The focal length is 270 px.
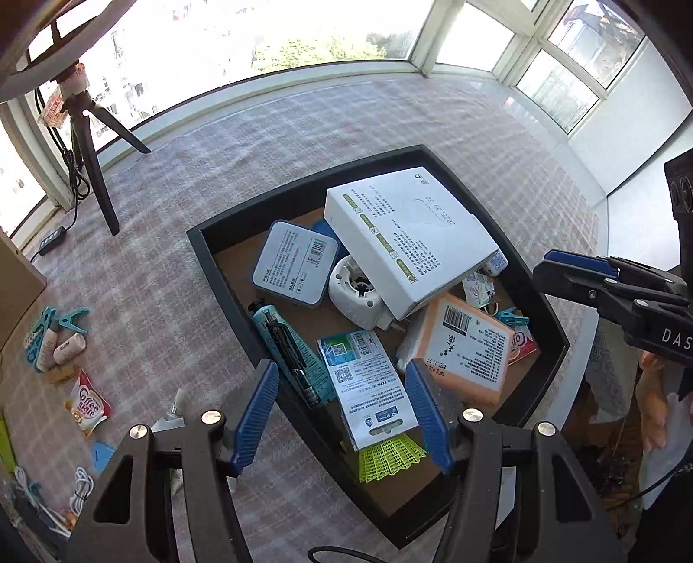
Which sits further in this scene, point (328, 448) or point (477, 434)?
point (328, 448)

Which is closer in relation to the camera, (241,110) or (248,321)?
(248,321)

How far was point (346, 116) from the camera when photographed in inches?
14.71

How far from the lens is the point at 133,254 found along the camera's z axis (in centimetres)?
22.7

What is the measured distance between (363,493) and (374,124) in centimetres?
48.3

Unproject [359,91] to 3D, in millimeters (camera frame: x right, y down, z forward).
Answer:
(33, -398, 419)

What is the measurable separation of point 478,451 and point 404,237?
0.532 ft

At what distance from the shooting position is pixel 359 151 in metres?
0.343

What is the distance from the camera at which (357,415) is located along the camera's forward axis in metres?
0.191

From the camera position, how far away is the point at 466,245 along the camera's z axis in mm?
203

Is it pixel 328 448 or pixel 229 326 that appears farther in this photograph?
pixel 229 326

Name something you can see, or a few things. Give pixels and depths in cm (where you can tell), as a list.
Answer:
- Coffee-mate sachet (89, 405)
- black tray (221, 280): 19.5 cm
- teal tube (299, 360): 20.2 cm
- white box (407, 234): 19.7 cm

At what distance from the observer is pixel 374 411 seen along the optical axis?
0.194 meters

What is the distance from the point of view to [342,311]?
0.227 metres

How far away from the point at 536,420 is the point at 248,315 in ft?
1.235

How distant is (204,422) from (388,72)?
736 mm

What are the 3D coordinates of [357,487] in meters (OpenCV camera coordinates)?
(0.011, 0.145, 0.160)

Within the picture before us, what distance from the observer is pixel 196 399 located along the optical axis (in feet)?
0.651
